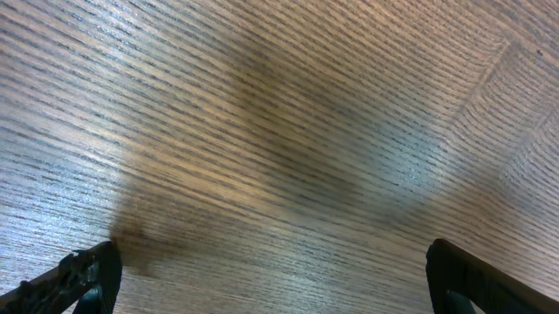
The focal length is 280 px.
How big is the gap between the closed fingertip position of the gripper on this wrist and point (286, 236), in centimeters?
1.7

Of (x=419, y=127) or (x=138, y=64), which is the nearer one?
(x=138, y=64)

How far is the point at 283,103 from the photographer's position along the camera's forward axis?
9.4cm

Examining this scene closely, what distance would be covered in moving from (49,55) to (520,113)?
0.16 metres

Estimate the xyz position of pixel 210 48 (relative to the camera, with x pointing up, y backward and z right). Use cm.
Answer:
(3.3, -8.5, -2.1)

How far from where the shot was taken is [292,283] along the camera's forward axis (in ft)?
0.39

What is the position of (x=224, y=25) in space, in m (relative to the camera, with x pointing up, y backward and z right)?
(0.039, -0.084, -0.017)

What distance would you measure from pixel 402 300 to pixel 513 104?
98mm

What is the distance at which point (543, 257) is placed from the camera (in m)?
0.14

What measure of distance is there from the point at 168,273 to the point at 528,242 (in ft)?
0.55

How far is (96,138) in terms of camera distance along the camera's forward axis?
0.09 metres

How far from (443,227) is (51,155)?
151mm

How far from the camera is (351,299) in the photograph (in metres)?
0.13

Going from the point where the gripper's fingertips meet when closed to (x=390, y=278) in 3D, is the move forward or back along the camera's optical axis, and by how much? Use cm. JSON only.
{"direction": "forward", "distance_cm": 3.3}

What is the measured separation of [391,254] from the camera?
0.406ft

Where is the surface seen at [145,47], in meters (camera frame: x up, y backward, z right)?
(0.032, -0.082, -0.040)

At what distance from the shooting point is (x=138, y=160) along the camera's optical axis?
3.63 inches

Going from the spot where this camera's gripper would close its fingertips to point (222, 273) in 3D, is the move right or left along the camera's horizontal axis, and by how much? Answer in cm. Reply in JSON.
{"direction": "left", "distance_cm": 2.2}

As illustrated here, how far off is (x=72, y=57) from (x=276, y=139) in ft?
0.21

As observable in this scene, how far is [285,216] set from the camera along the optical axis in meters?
0.11

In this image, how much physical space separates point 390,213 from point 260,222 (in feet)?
0.18

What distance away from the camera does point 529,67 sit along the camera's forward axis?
105 millimetres

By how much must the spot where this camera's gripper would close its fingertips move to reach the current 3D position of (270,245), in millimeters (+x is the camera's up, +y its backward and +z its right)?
(-1, -16, -3)
